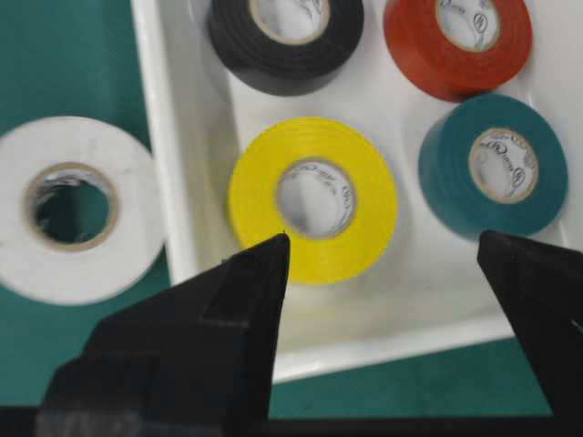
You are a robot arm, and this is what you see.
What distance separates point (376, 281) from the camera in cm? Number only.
27.8
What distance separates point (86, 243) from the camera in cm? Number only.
23.5
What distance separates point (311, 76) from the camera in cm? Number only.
26.9
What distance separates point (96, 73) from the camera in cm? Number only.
26.6
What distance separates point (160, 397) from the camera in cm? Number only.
7.4
